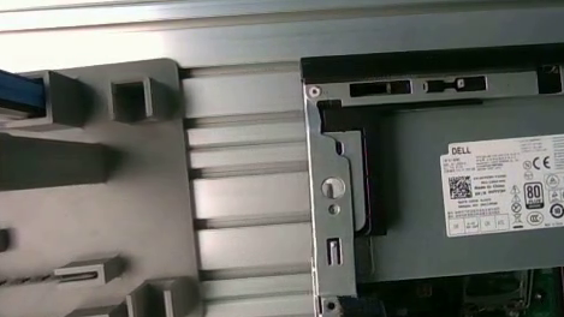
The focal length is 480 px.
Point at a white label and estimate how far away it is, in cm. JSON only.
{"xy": [508, 185], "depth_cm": 21.8}
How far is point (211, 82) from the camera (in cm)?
37.3
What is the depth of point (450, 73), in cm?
20.9
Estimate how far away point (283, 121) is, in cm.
37.3
